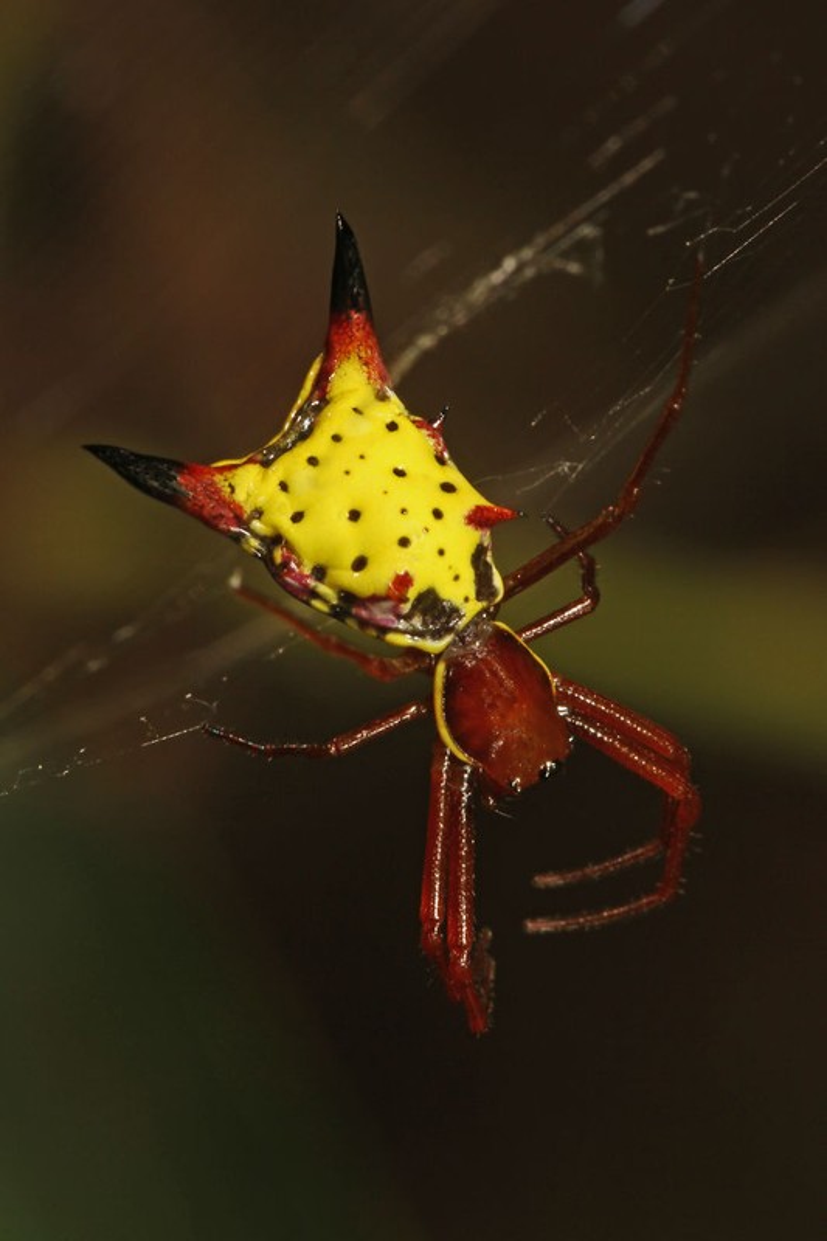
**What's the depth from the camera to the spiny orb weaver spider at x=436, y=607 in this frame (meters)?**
0.031

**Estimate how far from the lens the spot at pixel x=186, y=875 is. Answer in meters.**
0.043

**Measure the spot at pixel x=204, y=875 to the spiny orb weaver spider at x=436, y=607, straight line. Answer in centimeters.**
1.4

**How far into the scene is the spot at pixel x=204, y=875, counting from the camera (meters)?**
0.043

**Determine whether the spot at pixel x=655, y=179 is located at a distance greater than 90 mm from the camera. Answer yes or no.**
No.

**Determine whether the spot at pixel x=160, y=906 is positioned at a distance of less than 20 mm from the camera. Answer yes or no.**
No.

